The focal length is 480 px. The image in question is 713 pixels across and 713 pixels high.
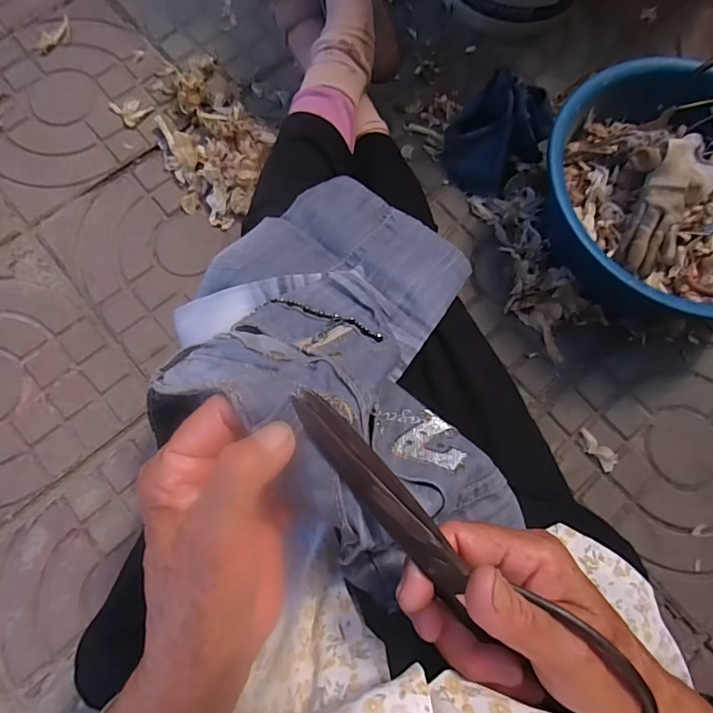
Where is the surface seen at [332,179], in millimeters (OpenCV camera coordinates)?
(-25, -183, 493)

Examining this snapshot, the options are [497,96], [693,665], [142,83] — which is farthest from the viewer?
[142,83]

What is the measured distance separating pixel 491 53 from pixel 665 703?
82.5 centimetres

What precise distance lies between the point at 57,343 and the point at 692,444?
0.809 meters

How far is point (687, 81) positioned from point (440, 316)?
0.454 metres

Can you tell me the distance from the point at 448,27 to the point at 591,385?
0.587 metres

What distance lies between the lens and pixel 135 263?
640 millimetres

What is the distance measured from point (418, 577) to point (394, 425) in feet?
0.340

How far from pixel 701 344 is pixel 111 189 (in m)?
0.826

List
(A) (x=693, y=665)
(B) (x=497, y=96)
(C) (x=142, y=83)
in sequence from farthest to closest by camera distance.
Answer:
(C) (x=142, y=83)
(B) (x=497, y=96)
(A) (x=693, y=665)

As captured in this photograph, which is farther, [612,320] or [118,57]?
[118,57]

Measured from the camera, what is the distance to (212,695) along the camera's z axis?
0.188m

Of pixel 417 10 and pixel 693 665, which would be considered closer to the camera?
pixel 693 665

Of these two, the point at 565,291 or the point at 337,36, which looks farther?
the point at 565,291

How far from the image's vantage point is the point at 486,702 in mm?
199

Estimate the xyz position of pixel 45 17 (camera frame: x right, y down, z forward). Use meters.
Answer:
(-0.481, -0.525, 0.738)

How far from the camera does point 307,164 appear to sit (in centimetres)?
48.7

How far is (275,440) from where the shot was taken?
195mm

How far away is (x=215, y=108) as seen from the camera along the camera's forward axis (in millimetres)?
700

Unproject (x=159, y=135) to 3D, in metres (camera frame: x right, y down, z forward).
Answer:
(-0.284, -0.318, 0.687)

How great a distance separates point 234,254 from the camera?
1.338 ft

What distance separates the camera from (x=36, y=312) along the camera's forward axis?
0.622 m

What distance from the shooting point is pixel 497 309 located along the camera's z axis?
63.4 cm
